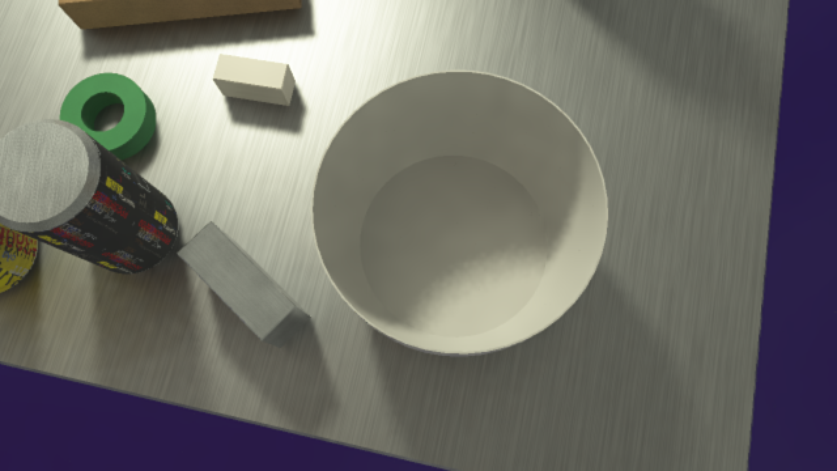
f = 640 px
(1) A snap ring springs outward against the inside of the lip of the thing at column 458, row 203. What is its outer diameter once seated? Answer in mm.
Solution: about 166 mm
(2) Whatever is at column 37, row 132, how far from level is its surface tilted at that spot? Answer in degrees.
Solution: about 0°
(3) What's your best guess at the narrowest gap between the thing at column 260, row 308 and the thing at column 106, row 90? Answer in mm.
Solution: about 104 mm
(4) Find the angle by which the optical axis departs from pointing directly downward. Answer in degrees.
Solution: about 15°
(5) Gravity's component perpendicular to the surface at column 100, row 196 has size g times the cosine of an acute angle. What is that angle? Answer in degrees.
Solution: about 89°
